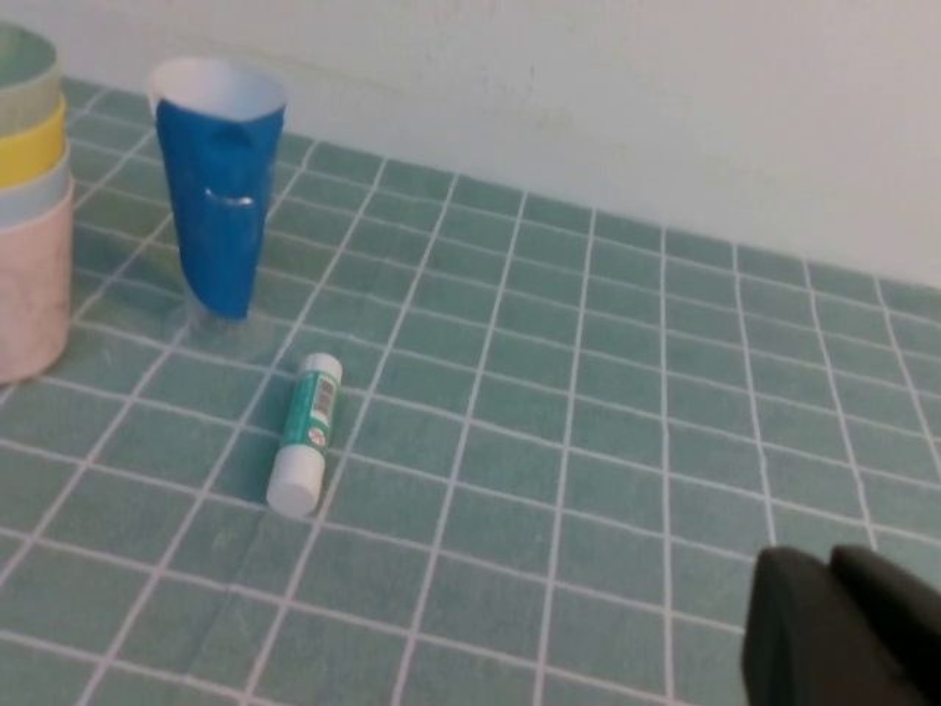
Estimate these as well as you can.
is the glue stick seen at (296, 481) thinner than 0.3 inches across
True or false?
False
